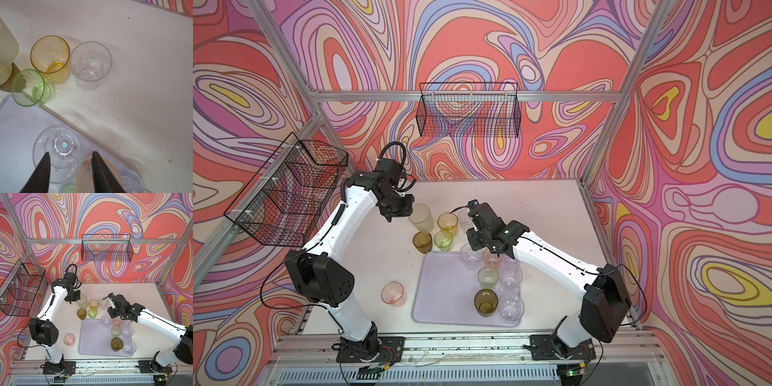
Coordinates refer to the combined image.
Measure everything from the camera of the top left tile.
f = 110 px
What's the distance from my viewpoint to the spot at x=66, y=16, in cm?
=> 34.6 centimetres
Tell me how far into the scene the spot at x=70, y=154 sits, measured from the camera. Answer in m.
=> 0.250 metres
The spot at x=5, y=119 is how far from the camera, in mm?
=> 239 millimetres
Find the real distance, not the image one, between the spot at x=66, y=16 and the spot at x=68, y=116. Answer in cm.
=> 30.8 centimetres
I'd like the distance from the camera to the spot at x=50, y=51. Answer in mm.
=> 256 millimetres
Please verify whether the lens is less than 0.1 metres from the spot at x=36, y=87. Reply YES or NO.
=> NO
